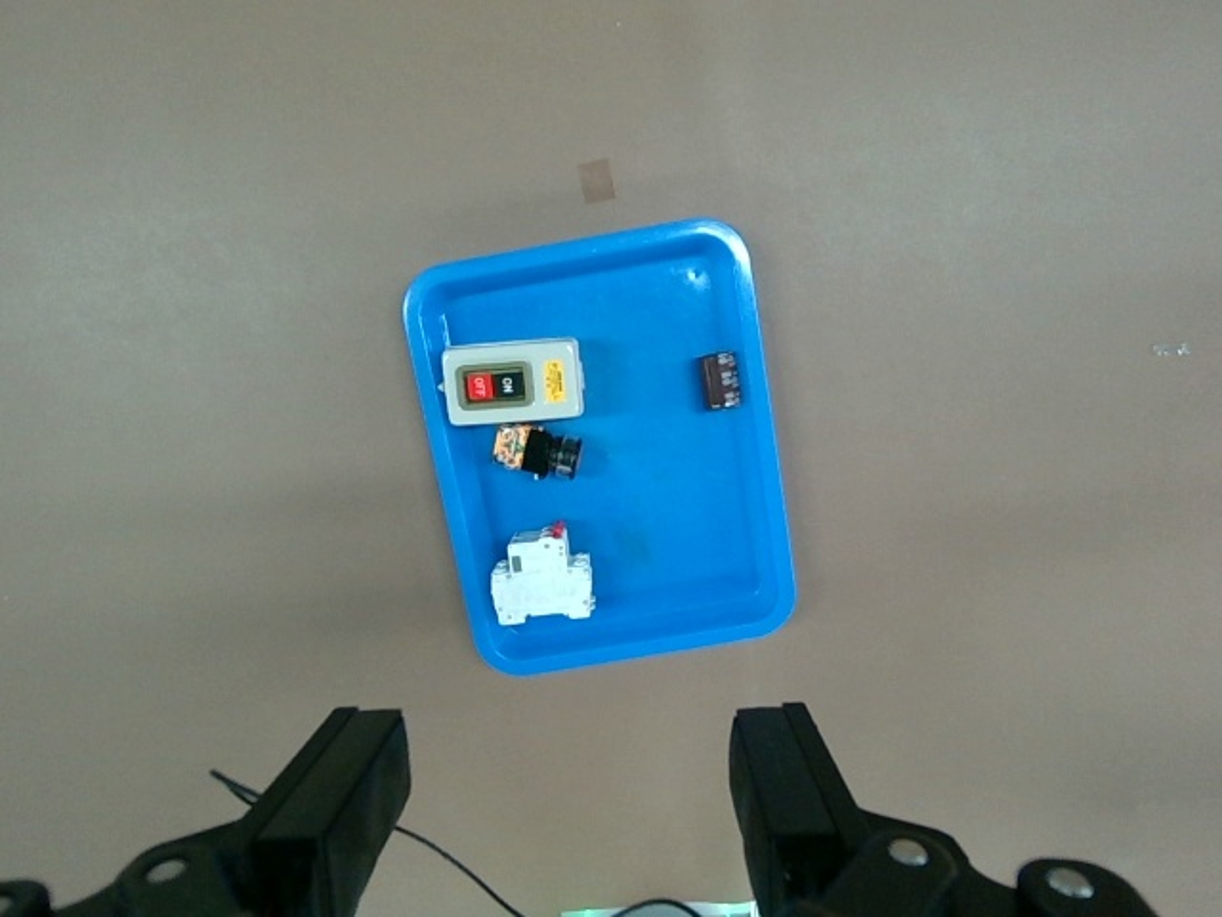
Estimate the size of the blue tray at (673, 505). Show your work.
True size ≈ 33.4 cm
Edge pixels: (567, 241), (640, 655)
Size in pixels = sqrt((640 - 567)^2 + (655 - 241)^2) = 420 px
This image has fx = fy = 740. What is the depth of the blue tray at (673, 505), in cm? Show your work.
Depth = focal length * true size / size in pixels = 740 * 33.4 / 420 = 58.8 cm
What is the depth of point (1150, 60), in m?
0.548
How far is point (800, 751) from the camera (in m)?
0.172
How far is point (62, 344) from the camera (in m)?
0.590
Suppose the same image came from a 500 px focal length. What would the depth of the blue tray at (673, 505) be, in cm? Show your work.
Depth = focal length * true size / size in pixels = 500 * 33.4 / 420 = 39.8 cm
